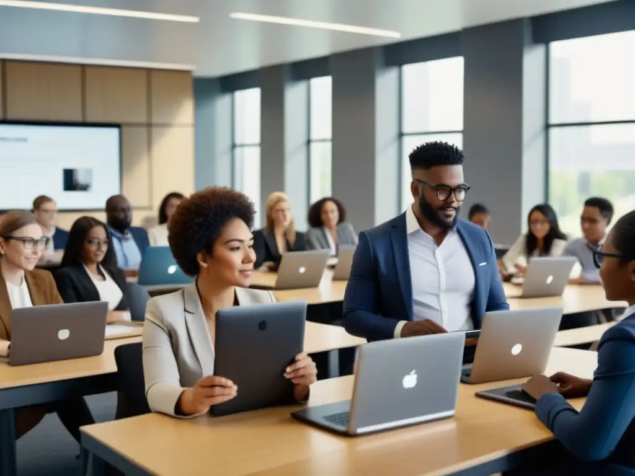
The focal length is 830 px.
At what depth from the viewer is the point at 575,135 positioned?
8227 mm

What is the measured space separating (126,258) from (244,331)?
530cm

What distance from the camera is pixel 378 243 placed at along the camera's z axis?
2994 millimetres

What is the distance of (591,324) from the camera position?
198 inches

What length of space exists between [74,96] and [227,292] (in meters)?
8.86

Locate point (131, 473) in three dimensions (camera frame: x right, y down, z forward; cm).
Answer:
(-43, 55, 193)

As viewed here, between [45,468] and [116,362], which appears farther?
[45,468]

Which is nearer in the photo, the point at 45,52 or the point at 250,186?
the point at 45,52

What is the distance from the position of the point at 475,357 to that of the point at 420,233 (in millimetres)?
592

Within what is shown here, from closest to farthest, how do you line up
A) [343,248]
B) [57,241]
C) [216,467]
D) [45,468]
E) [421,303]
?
1. [216,467]
2. [421,303]
3. [45,468]
4. [343,248]
5. [57,241]

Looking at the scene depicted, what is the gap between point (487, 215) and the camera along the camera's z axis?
7164mm

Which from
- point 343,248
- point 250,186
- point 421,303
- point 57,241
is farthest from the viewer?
point 250,186

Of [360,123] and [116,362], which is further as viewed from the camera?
[360,123]

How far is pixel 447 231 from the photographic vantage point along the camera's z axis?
2.98 metres

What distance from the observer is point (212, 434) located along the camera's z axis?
2.11m

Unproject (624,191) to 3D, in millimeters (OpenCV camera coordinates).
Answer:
(2904, -438, 7867)

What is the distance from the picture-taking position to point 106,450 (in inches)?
80.7

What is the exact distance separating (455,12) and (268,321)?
240 inches

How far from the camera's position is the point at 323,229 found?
296 inches

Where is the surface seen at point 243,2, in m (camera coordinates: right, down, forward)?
(-0.63, -2.01, 7.10)

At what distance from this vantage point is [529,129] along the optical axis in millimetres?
8297

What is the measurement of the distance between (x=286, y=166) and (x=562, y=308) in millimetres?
9120

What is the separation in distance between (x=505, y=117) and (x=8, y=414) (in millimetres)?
6476
